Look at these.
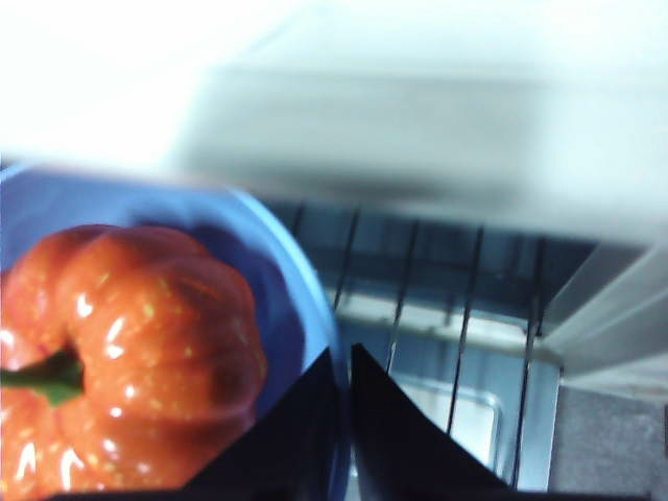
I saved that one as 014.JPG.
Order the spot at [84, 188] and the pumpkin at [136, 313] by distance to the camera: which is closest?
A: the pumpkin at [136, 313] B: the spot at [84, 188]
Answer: A
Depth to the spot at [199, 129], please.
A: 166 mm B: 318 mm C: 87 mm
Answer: C
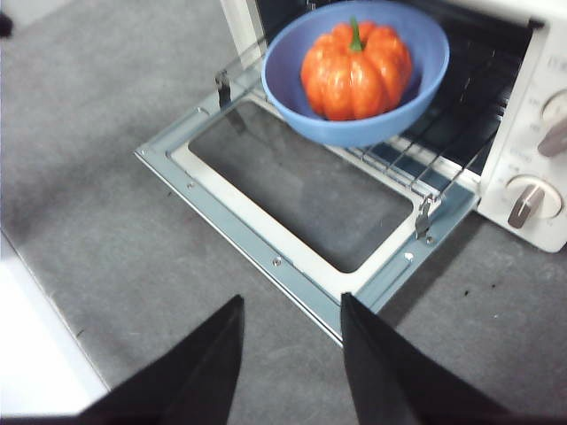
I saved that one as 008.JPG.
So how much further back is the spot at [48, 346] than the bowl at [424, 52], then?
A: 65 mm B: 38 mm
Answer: A
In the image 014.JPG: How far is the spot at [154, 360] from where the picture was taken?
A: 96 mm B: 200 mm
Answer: A
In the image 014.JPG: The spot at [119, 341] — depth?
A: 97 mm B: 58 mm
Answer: A
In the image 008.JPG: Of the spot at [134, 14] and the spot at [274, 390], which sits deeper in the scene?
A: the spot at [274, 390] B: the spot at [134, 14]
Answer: B
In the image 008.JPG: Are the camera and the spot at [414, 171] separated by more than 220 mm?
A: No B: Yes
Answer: B
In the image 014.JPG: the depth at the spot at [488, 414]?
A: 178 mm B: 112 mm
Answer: A
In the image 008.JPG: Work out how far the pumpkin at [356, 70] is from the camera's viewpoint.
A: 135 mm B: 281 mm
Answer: B
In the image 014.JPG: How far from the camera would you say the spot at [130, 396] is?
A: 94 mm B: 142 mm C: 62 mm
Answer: A
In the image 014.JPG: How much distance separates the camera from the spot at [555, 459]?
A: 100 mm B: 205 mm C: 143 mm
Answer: B
